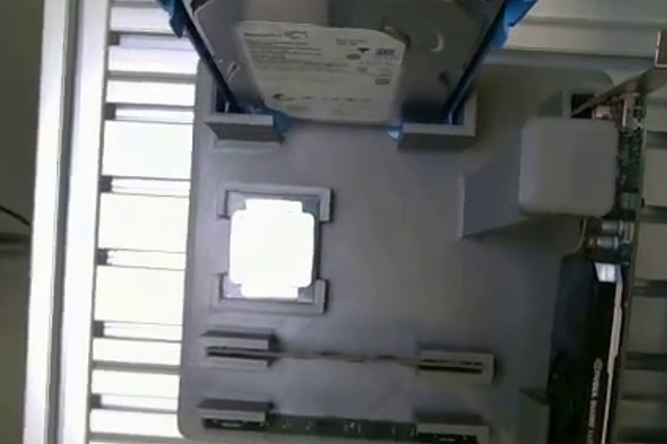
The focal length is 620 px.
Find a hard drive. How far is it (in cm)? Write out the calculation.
Pixel: (330, 21)
Edge pixels: (164, 7), (514, 24)
Size in pixels = √((514 − 164)² + (24 − 7)²) = 350 px
Real size ≈ 11.1 cm
Depth = focal length × real size ÷ size in pixels = 620 × 11.1 ÷ 350 = 19.7 cm
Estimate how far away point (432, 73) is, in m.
0.24
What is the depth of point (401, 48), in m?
0.22
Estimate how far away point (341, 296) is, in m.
0.33
